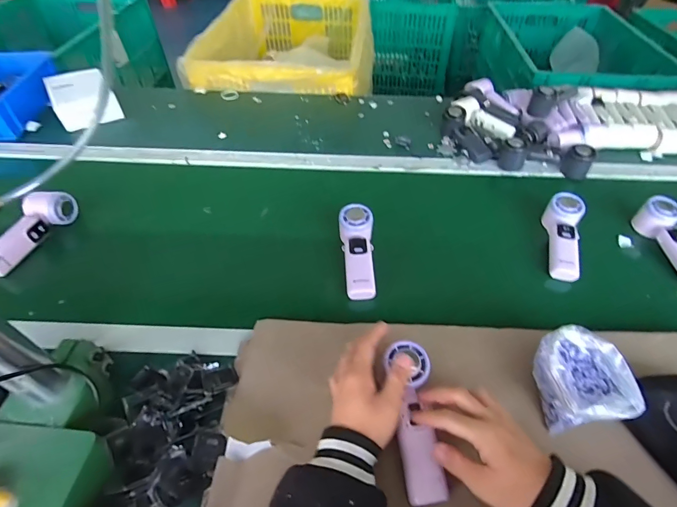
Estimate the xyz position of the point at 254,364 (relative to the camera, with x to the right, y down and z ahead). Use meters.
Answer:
(-0.109, 0.146, 0.503)

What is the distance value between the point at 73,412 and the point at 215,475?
0.546 feet

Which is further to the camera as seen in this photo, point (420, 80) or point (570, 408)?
point (420, 80)

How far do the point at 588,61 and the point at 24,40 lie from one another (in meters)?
1.964

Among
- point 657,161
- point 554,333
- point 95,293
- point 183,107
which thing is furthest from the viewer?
point 183,107

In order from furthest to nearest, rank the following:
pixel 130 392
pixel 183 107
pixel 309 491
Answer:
pixel 183 107, pixel 130 392, pixel 309 491

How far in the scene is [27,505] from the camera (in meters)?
0.371

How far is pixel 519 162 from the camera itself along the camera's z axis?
2.530ft

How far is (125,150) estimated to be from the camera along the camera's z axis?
0.826 m

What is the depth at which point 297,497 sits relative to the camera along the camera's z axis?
0.339 meters

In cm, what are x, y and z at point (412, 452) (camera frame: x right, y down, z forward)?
(8.0, 21.3, 40.3)

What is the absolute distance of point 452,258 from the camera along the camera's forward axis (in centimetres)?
86.4

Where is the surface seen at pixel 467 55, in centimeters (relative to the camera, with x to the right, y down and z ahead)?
(55.7, -85.1, 160.3)

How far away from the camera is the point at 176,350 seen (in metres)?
0.523

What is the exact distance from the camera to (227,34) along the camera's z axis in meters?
1.216

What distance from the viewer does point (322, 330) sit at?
53.6cm

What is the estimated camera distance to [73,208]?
2.300 ft

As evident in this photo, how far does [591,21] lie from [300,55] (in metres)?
1.100

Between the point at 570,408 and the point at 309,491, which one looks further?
the point at 570,408

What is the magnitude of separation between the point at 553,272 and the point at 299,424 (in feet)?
1.500

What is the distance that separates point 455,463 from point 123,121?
3.205ft

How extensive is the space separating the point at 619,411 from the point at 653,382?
82 mm

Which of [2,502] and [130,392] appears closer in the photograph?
[2,502]
